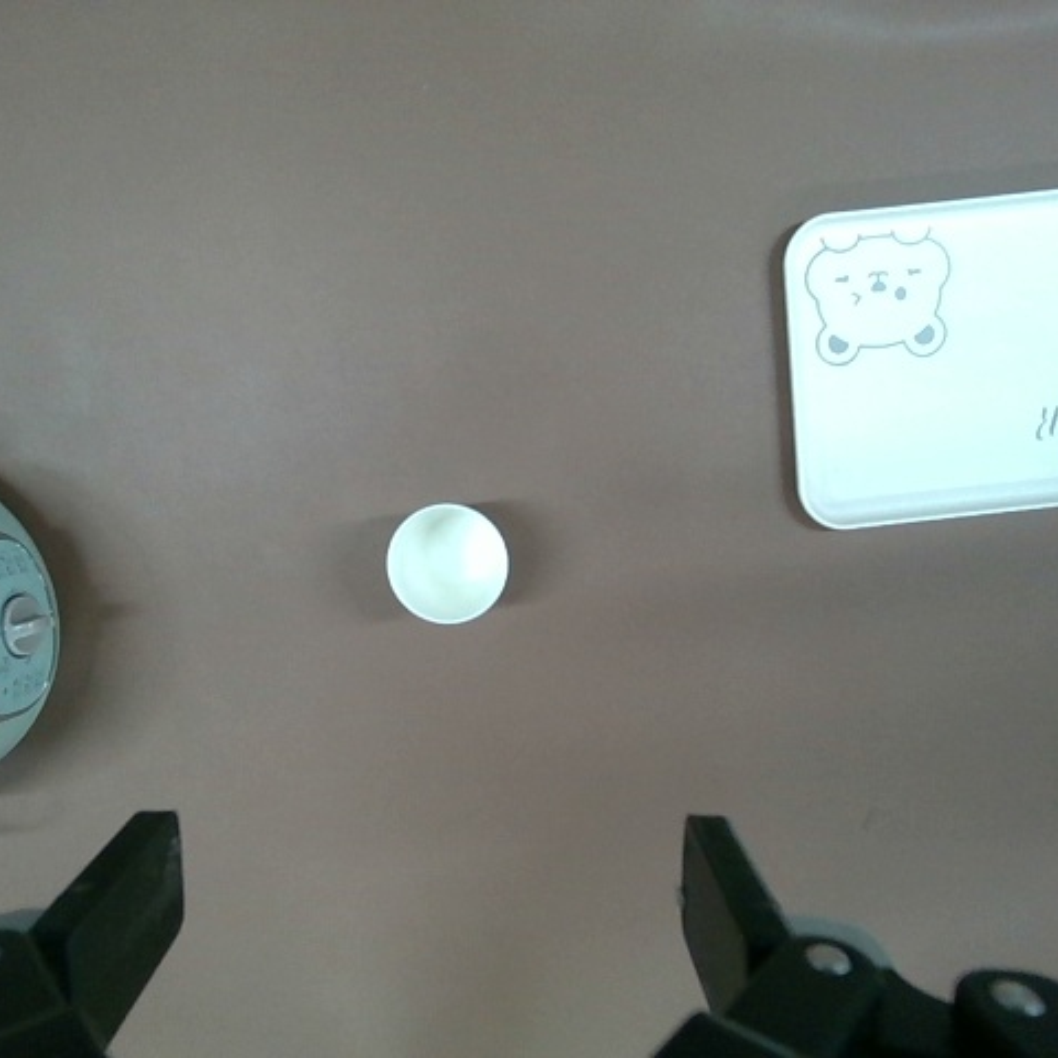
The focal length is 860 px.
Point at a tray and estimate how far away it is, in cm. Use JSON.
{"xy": [986, 347], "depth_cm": 60.8}
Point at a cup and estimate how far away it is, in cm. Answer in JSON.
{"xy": [446, 560], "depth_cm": 62.0}
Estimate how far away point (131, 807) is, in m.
0.654
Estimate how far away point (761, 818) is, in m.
0.653
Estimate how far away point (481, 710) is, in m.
0.644
